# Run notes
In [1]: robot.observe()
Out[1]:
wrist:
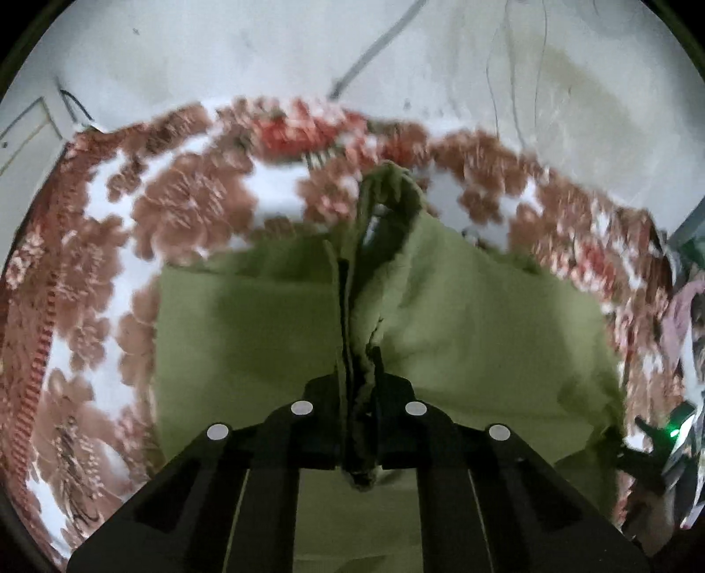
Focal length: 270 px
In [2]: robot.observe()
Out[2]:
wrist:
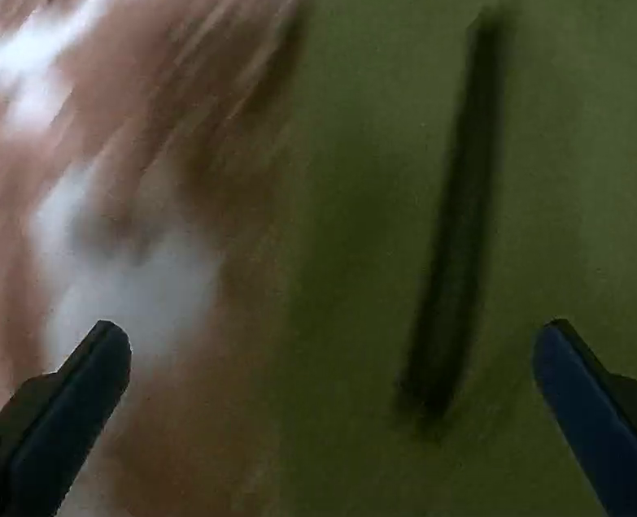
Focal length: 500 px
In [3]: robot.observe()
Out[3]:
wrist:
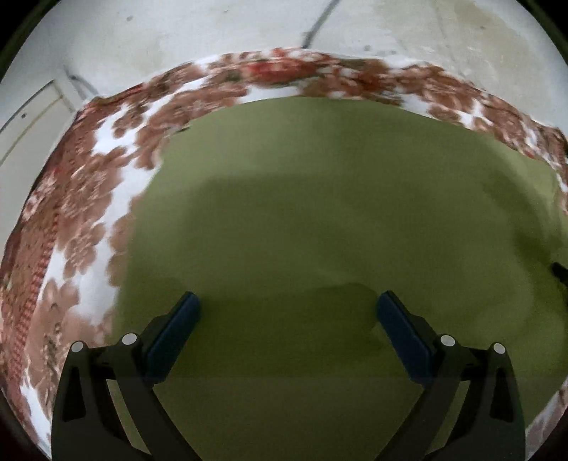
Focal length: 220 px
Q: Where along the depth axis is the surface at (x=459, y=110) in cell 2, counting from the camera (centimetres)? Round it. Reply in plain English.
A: The surface at (x=459, y=110) in cell 2 lies at roughly 21 cm from the camera.
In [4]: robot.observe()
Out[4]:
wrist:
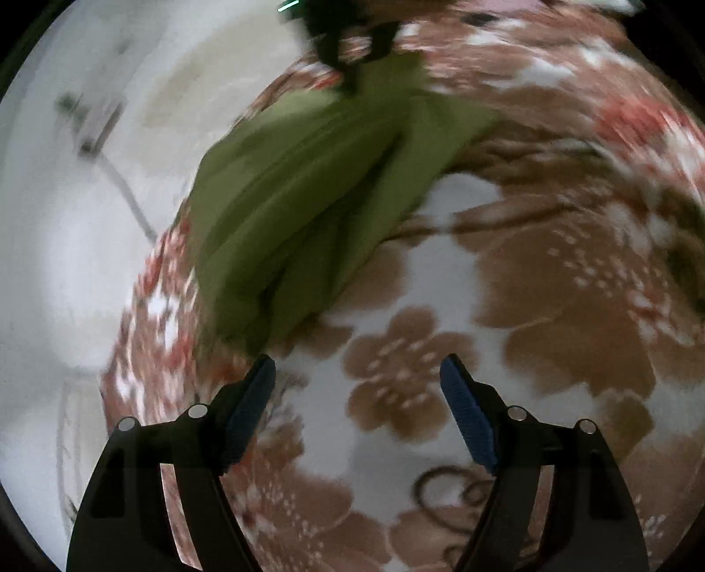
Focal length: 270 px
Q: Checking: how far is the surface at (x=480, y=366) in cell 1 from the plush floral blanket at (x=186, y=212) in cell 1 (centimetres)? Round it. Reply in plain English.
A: Going straight from the surface at (x=480, y=366) in cell 1 to the plush floral blanket at (x=186, y=212) in cell 1 covers 40 cm.
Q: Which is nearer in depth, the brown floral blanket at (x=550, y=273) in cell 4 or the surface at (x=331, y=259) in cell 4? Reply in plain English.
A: Of the brown floral blanket at (x=550, y=273) in cell 4 and the surface at (x=331, y=259) in cell 4, the one in front from the camera's view is the brown floral blanket at (x=550, y=273) in cell 4.
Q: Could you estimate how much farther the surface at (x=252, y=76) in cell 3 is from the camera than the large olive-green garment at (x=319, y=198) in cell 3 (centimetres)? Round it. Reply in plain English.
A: The depth gap between the large olive-green garment at (x=319, y=198) in cell 3 and the farther surface at (x=252, y=76) in cell 3 is 16 cm.
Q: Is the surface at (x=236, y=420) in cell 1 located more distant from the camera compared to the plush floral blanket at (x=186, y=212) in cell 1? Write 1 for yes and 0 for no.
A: 0
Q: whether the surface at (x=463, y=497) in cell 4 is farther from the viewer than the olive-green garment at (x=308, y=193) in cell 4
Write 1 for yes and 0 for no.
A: 0
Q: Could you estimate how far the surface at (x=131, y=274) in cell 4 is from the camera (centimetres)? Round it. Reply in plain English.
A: Measured from the camera, the surface at (x=131, y=274) in cell 4 is 63 cm away.
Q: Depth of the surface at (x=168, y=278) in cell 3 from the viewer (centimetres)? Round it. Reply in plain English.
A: From where the picture was taken, the surface at (x=168, y=278) in cell 3 is about 14 cm away.
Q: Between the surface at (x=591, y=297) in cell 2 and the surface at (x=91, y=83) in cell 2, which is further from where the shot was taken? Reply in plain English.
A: When the surface at (x=91, y=83) in cell 2 and the surface at (x=591, y=297) in cell 2 are compared by camera distance, the farther is the surface at (x=91, y=83) in cell 2.
